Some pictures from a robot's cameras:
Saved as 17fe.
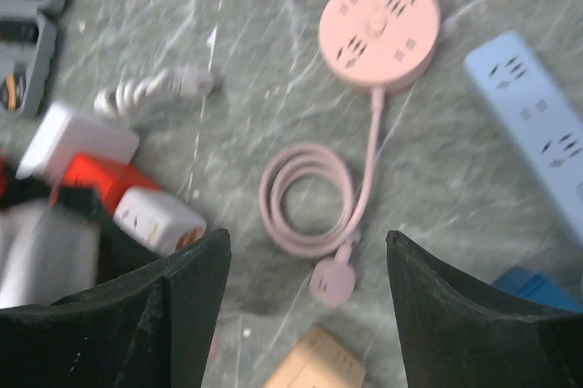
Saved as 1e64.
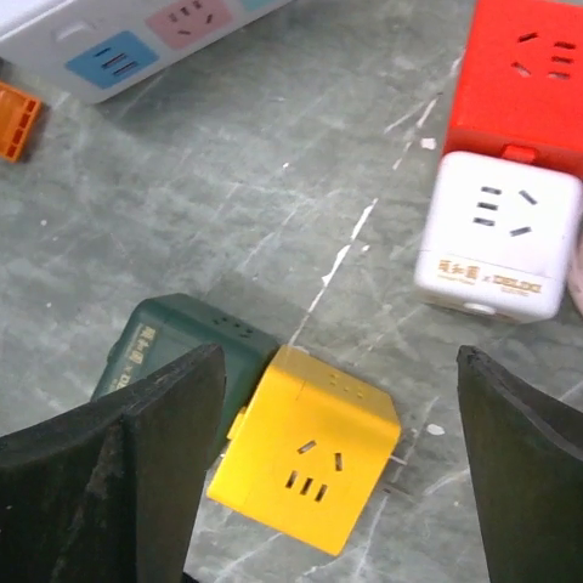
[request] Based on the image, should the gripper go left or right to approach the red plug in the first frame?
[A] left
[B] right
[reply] A
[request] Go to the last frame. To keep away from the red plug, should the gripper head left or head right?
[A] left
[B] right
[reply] A
